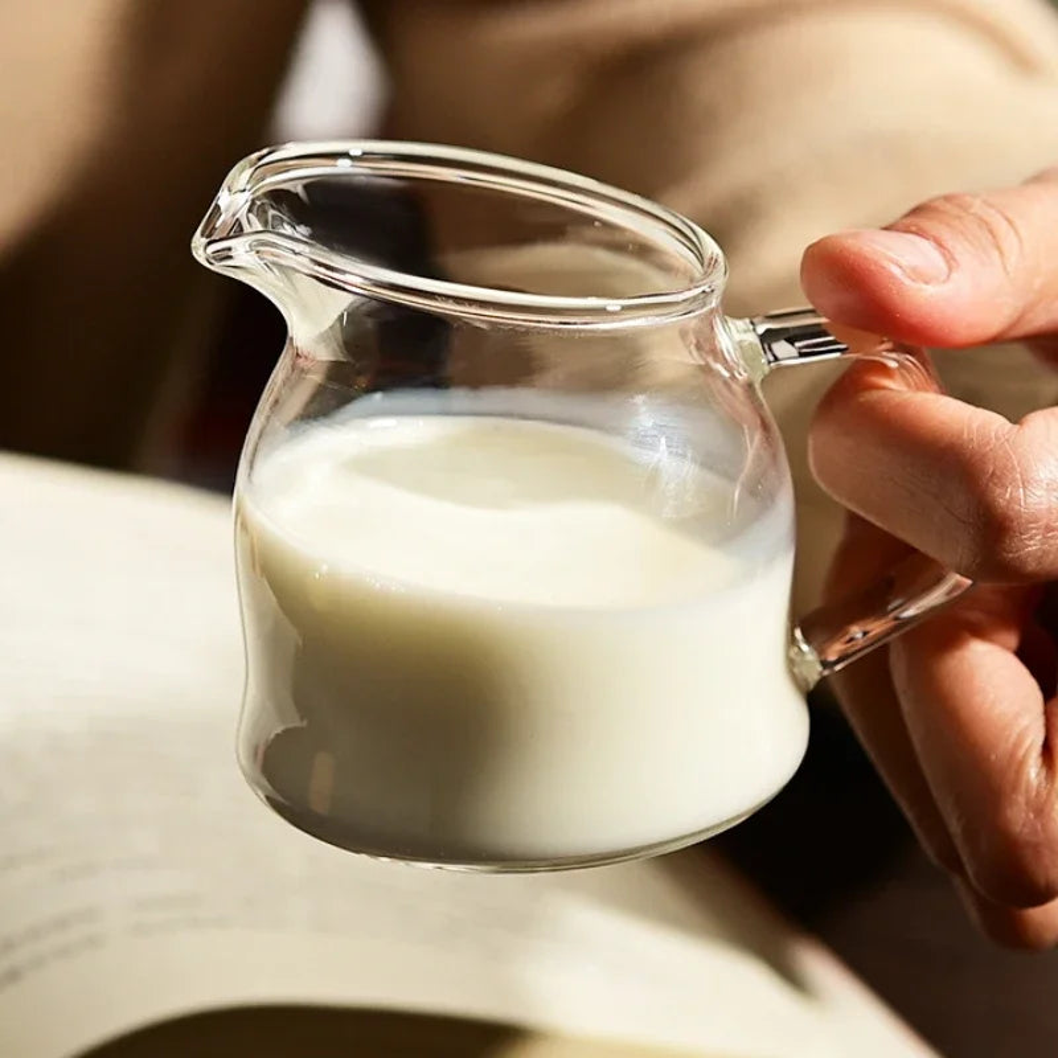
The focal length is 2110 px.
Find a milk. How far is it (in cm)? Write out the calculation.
Location: (511, 640)
Opposite edges: (241, 597), (796, 692)
Apparent size = sqrt((796 - 241)^2 + (692 - 597)^2) = 563 px
Physical size ≈ 6.8 cm
Depth = focal length * physical size / apparent size = 2110 * 6.8 / 563 = 25.5 cm
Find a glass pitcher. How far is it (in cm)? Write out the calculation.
Location: (516, 517)
Opposite edges: (378, 142), (632, 856)
Apparent size = sqrt((632 - 378)^2 + (856 - 142)^2) = 758 px
Physical size ≈ 9.3 cm
Depth = focal length * physical size / apparent size = 2110 * 9.3 / 758 = 25.9 cm
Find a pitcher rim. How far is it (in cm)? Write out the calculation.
Location: (454, 294)
Opposite edges: (216, 199), (724, 270)
Apparent size = sqrt((724 - 216)^2 + (270 - 199)^2) = 513 px
Physical size ≈ 6.3 cm
Depth = focal length * physical size / apparent size = 2110 * 6.3 / 513 = 25.9 cm
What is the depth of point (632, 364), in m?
0.260
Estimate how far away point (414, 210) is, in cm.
30.9
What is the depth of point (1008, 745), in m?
0.314
